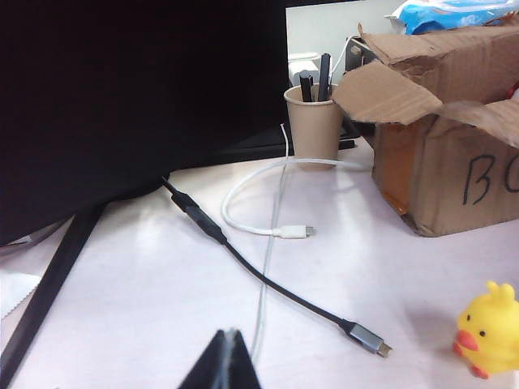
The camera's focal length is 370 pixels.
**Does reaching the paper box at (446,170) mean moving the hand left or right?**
Easy: right.

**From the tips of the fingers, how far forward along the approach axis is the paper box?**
Around 21.2 centimetres to go.

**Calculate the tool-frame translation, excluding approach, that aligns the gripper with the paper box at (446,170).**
It's 15.5 centimetres to the right and 5.0 centimetres down.

